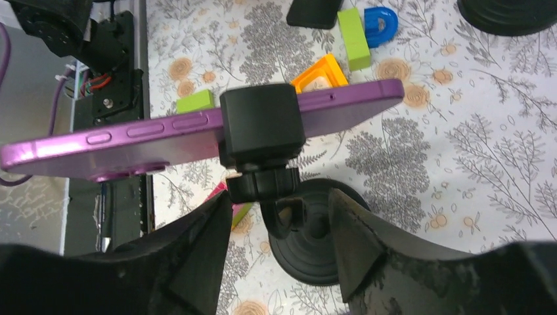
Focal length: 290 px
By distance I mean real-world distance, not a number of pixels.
[INFO] the spot at pixel (104, 77) to the spot at pixel (277, 254) dist: 39.1cm
[INFO] the spot at pixel (123, 25) depth from viewpoint: 48.1cm
[INFO] the spot at pixel (308, 260) depth (from camera): 28.9cm
[INFO] range the spot at pixel (196, 93) to the spot at pixel (503, 100): 36.7cm
[INFO] farthest of the spot at pixel (503, 100) and the spot at pixel (196, 93): the spot at pixel (196, 93)
